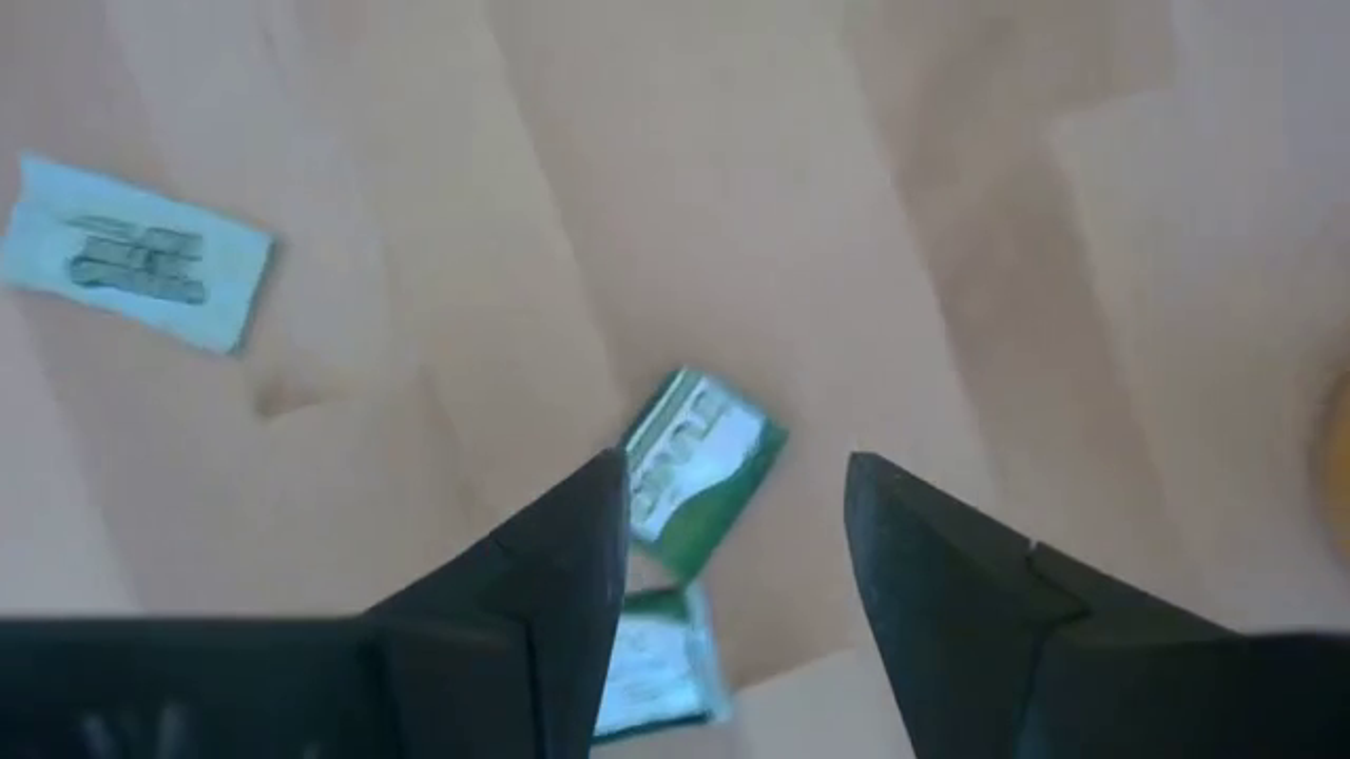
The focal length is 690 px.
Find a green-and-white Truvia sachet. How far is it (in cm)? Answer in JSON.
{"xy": [705, 441], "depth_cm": 18.8}
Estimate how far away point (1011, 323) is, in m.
0.197
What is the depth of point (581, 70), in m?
0.189
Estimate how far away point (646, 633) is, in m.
0.188
